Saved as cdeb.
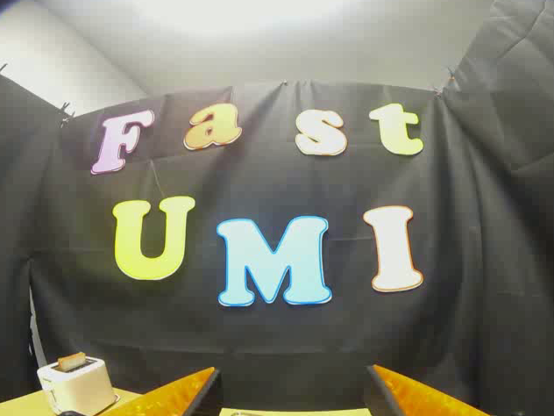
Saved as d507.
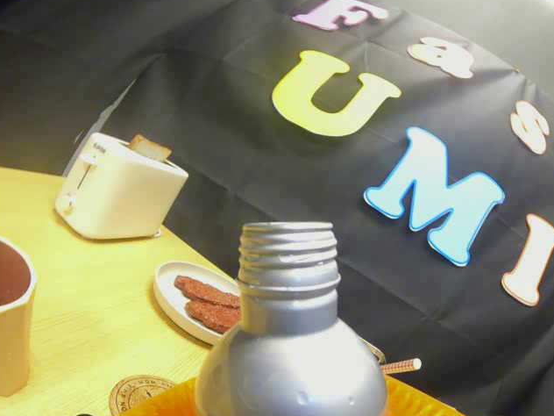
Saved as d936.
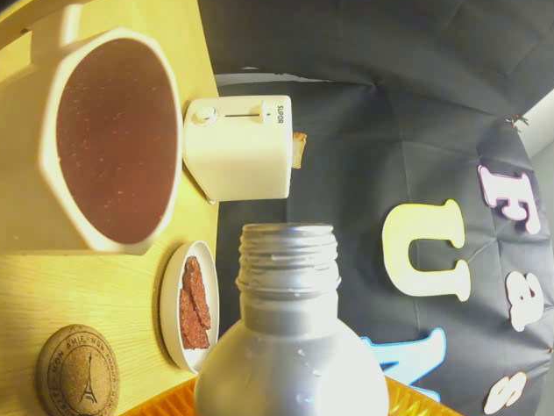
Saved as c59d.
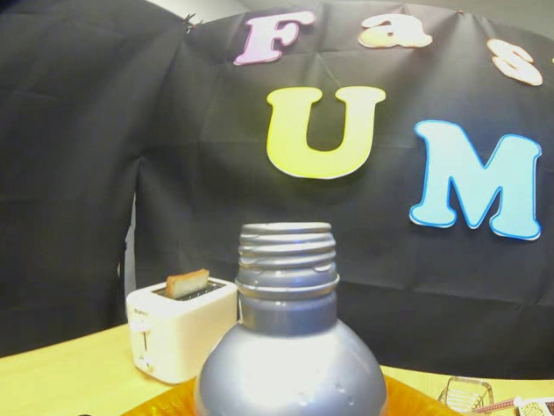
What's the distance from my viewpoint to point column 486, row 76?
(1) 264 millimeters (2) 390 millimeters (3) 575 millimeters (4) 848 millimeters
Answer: 3
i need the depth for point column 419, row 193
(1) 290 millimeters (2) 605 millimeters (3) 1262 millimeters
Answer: 2
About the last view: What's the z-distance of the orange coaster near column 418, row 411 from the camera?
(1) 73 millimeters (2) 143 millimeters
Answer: 1
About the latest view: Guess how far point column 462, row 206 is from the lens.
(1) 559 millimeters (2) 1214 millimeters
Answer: 1
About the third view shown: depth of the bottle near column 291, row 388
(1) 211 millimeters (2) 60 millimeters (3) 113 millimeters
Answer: 2
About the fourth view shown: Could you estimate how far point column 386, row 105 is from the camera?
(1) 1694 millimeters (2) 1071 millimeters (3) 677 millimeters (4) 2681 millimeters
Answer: 3
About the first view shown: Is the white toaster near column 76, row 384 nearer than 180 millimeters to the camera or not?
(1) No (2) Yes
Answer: 1
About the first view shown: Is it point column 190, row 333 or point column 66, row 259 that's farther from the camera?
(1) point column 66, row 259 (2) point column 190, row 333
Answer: 1
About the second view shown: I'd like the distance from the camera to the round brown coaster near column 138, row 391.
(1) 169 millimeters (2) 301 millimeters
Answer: 1
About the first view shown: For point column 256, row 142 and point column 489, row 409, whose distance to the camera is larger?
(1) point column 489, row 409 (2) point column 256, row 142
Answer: 2
